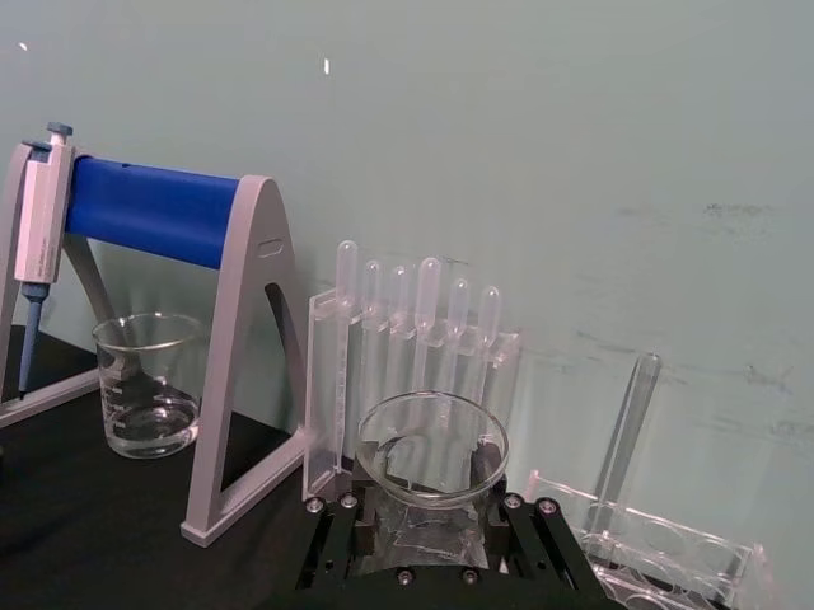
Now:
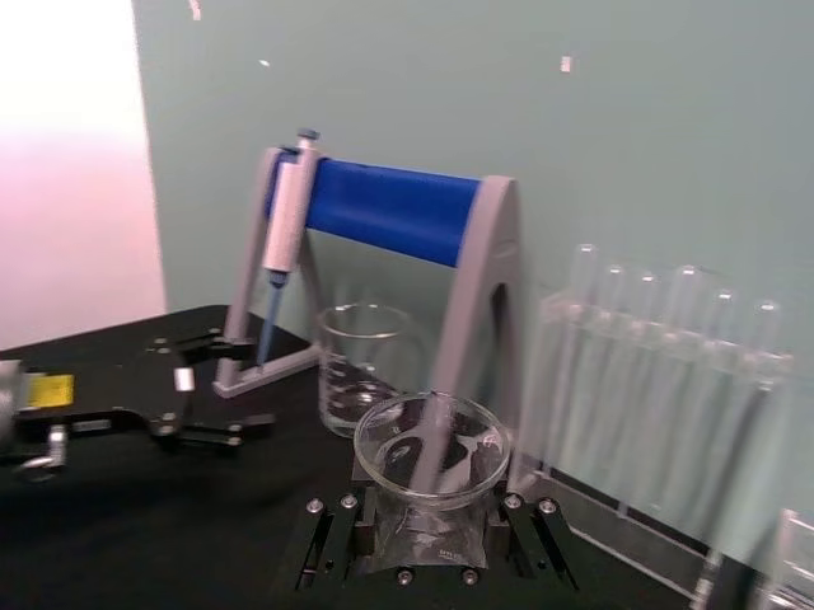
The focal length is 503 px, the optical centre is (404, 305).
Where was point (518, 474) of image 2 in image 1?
[313, 471]
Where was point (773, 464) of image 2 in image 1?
[524, 431]
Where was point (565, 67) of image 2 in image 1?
[326, 70]
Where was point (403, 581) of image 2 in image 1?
on the gripper
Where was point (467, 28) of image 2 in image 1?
[233, 25]
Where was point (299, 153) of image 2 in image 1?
[49, 150]
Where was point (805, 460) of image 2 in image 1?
[545, 424]
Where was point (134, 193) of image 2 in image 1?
out of view
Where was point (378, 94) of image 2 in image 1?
[152, 89]
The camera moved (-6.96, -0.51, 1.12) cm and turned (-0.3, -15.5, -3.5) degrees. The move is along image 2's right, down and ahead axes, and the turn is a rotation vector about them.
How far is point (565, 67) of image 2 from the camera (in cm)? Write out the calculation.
In image 1: (326, 70)
Lens distortion: small
With the camera's turn undone = (326, 70) rotated by (0.3, 15.5, 3.5) degrees = (477, 67)
Shift in x = 477 - 565 = -88 px
Pixels from centre = 477 - 404 = 73 px
Depth = (focal length * move right - pixels from centre * move ahead) / shift = (503 * (-6.96) - 73 * 1.12) / (-88) = (-3500.88 - 81.76) / (-88) = -3582.64 / (-88) = 40.7 cm
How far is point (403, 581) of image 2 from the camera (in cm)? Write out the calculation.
In image 1: it moves with the camera, so can't triangulate
Depth ~ 10.3 cm
